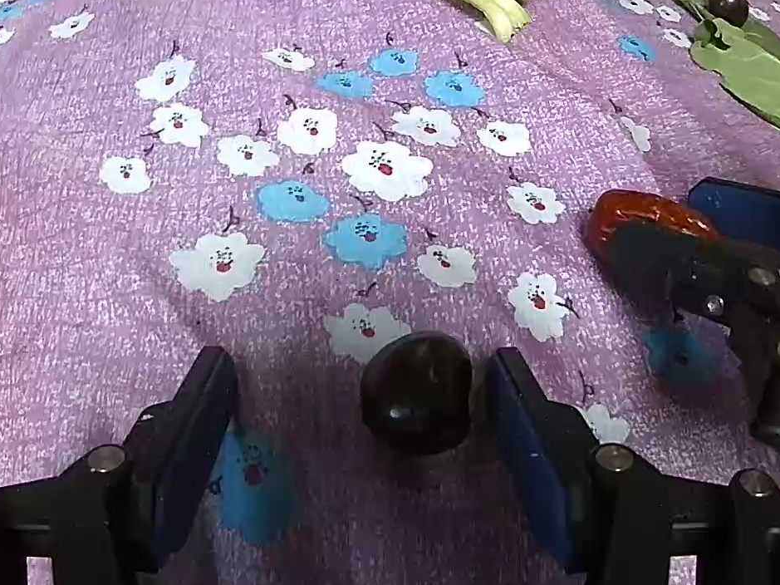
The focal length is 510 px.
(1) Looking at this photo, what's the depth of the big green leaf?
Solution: ~20.2 cm.
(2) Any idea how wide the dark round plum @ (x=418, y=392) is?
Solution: ~2.5 cm.
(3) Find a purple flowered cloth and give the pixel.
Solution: (x=281, y=95)
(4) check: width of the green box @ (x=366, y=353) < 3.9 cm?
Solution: This image doesn't seem to have a green box in it.
